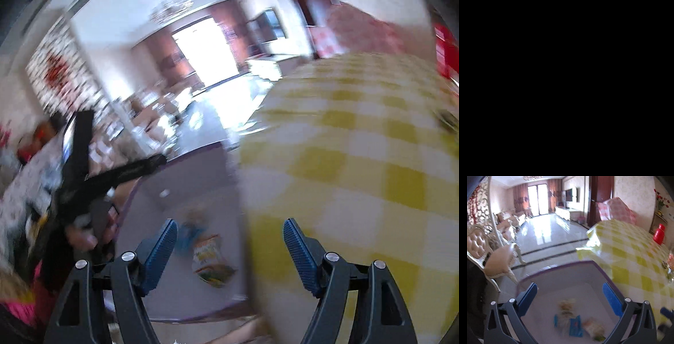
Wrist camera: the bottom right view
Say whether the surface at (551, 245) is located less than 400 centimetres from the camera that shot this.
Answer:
yes
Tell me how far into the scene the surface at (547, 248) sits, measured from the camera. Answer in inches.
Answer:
about 65.4 inches
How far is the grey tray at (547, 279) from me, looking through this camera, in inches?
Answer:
about 9.3 inches
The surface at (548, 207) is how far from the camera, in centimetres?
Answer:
about 388.6 centimetres
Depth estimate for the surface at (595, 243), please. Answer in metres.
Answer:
about 0.334 metres
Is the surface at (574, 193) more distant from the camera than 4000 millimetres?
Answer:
no
